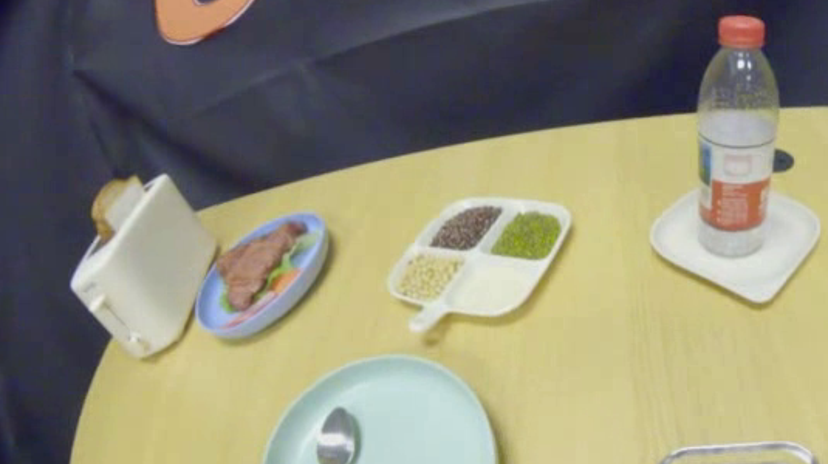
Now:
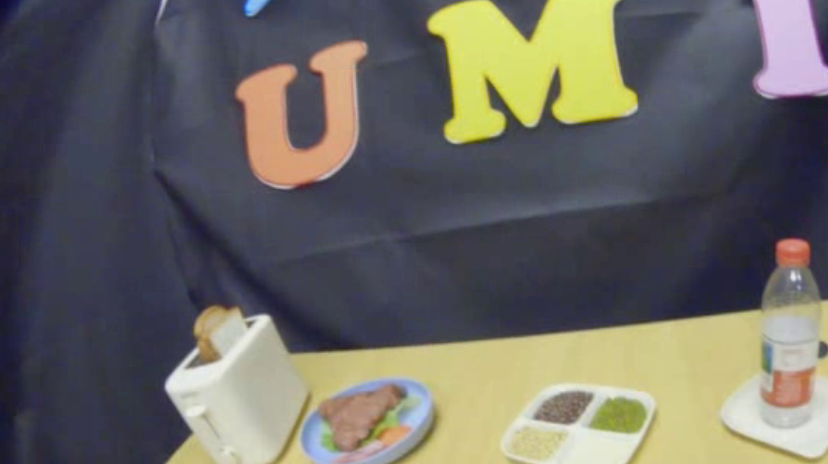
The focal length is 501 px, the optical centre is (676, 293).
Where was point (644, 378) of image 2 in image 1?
[563, 187]
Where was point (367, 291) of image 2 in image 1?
[282, 129]
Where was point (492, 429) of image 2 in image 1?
[385, 263]
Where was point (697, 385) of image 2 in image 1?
[625, 197]
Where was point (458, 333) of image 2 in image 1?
[379, 158]
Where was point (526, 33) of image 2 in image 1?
out of view
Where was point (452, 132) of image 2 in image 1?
out of view
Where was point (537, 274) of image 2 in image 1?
[460, 84]
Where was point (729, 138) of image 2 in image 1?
out of view
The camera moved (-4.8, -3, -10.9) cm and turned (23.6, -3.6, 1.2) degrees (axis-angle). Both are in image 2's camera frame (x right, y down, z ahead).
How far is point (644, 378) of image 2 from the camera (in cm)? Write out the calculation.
Same point in image 1: (563, 187)
Lens distortion: too large to triangulate
Depth ≈ 67.1 cm
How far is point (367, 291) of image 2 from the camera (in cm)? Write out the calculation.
Same point in image 1: (282, 129)
Lens distortion: too large to triangulate
Depth ≈ 86.5 cm
